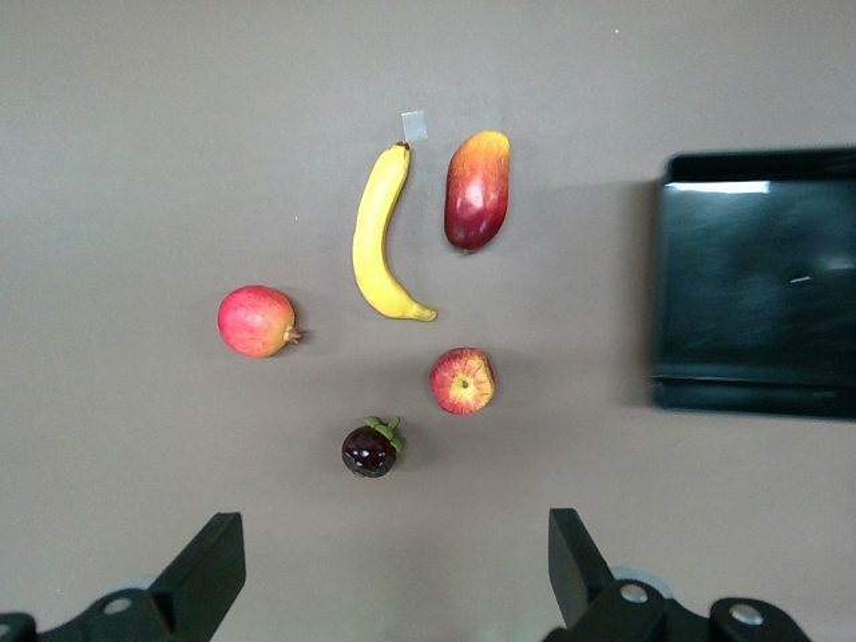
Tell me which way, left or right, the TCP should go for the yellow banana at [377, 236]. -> left
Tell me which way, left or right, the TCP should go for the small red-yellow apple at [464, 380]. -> right
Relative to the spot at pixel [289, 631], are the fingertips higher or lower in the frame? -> Higher
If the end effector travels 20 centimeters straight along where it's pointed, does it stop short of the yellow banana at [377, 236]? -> Yep
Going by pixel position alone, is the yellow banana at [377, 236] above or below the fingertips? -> Above
